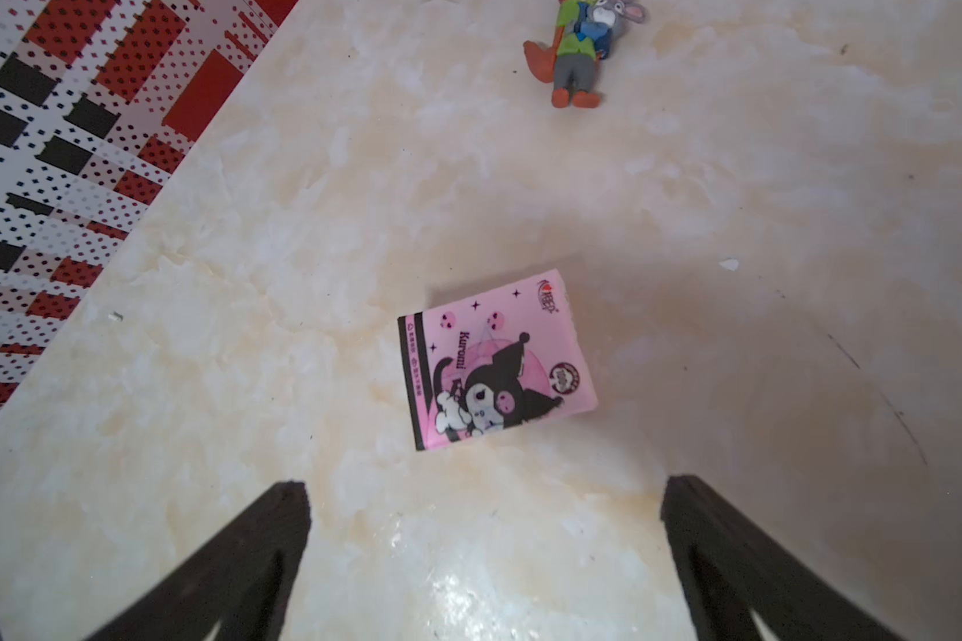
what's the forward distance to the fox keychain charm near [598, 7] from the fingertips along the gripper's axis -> 170 mm.
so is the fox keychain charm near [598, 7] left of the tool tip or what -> No.
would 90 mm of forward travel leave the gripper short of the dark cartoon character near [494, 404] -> No.
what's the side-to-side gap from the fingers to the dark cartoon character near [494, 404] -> Right 5 mm.
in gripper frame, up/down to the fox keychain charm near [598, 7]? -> Up 119 mm.
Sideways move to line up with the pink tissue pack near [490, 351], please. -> Right 4 mm.
